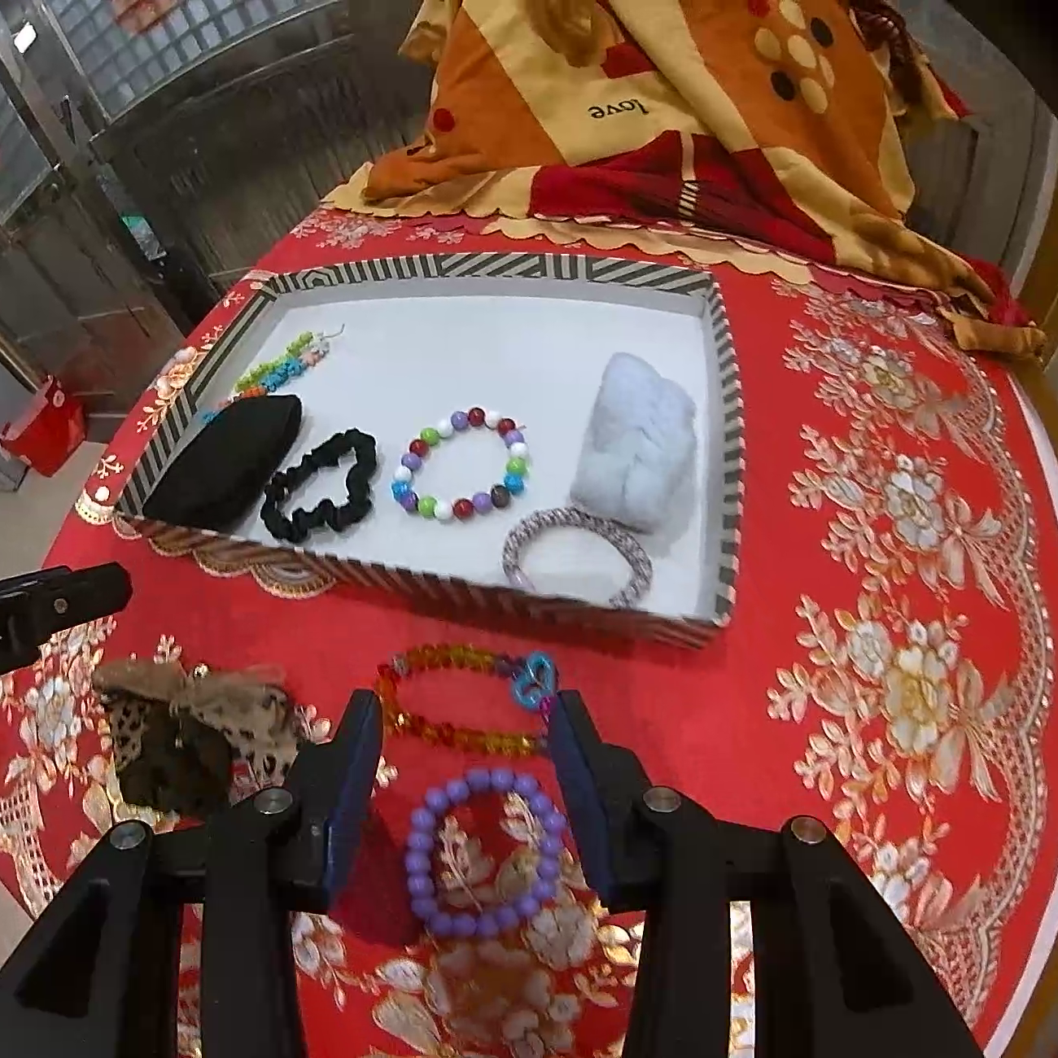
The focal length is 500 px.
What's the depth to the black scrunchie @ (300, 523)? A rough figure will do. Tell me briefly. 9 inches, roughly.
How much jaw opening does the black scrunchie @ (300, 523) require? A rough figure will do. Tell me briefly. About 3 inches.
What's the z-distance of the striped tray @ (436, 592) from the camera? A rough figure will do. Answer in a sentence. The depth is 8 inches.
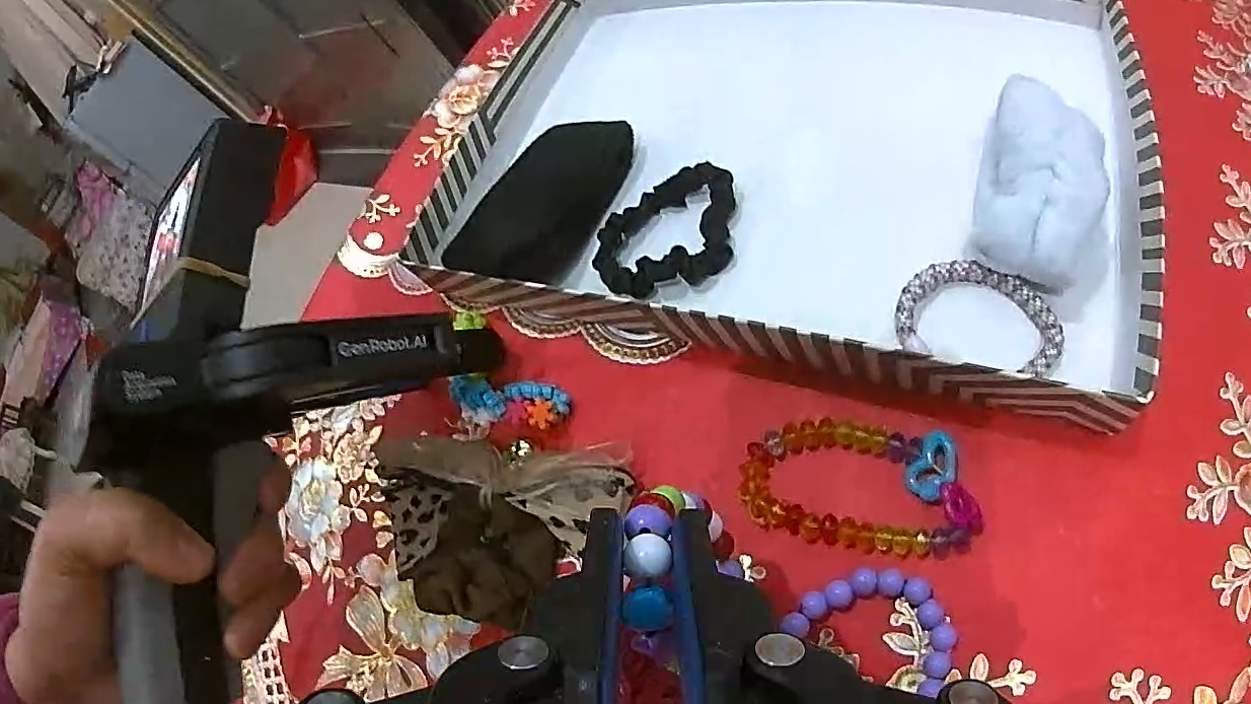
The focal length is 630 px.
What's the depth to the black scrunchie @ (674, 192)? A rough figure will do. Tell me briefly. 11 inches, roughly.
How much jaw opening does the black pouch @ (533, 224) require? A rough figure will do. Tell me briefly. About 2 inches.
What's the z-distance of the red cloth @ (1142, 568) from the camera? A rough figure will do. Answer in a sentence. The depth is 6 inches.
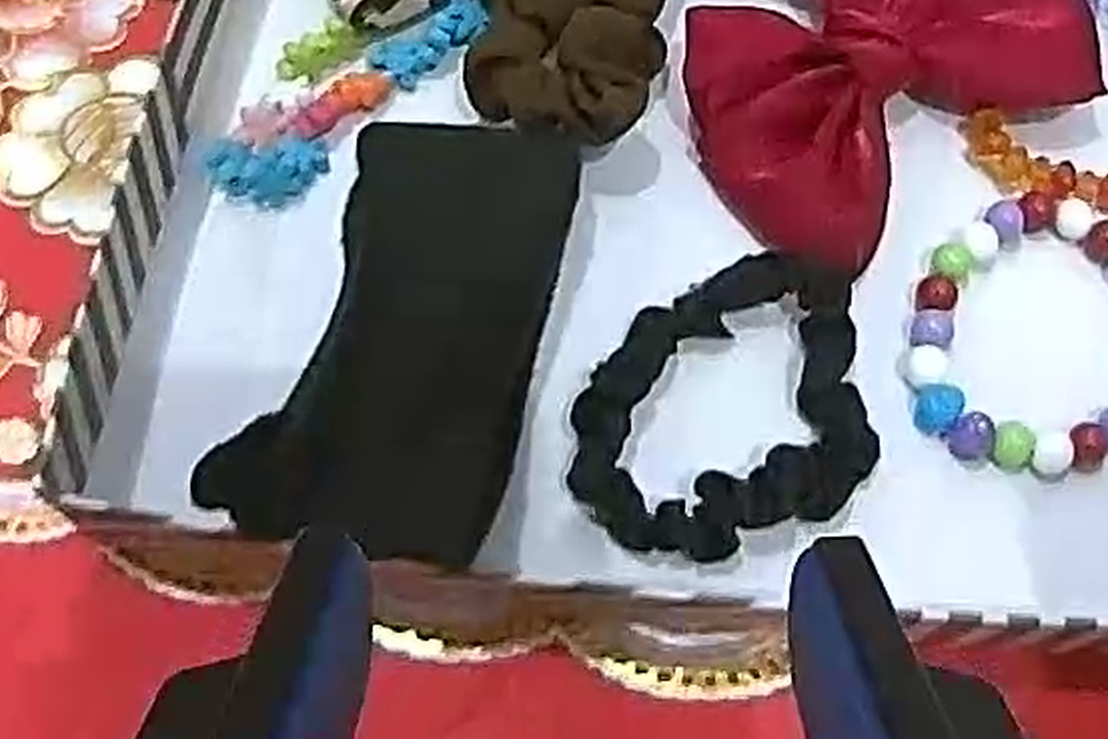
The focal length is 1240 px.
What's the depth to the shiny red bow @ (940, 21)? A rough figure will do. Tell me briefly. 11 inches, roughly.
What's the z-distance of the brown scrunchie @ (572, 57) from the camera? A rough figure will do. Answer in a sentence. The depth is 10 inches.
